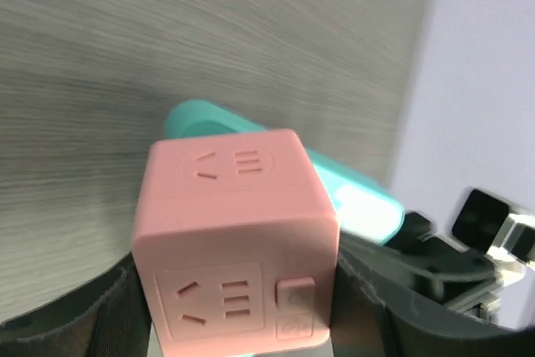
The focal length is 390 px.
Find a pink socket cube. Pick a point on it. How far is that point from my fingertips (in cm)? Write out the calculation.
Where the fingertips would meet: at (244, 249), depth ≈ 14.9 cm
Pink socket cube: at (236, 236), depth ≈ 10.6 cm
Forward = object depth - fingertip depth = 10.6 - 14.9 = -4.3 cm
Right of the fingertips ≈ -0.1 cm
Down from the fingertips ≈ -0.9 cm
Distance = sqrt(forward^2 + right^2 + down^2) = sqrt((-4.3)^2 + (-0.1)^2 + (-0.9)^2) = 4.4 cm
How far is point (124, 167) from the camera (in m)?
0.20
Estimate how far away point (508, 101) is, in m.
0.59
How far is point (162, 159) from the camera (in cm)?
13.6
